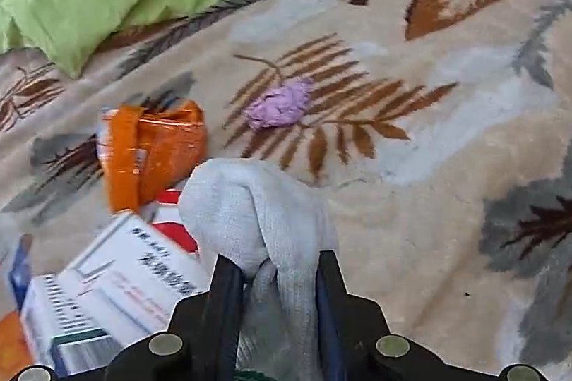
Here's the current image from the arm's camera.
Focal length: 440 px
- Looking from the camera, should the label 'the orange wrapper is on the left of the purple crumpled wad' be rejected?
- No.
- After rotating this photo by 180 degrees, is the orange wrapper to the left or right of the purple crumpled wad?
- Right.
- If a hook dragged the white medicine box at column 131, row 281 horizontally until it lined up with the picture's centre, would it move left or right?
- Right.
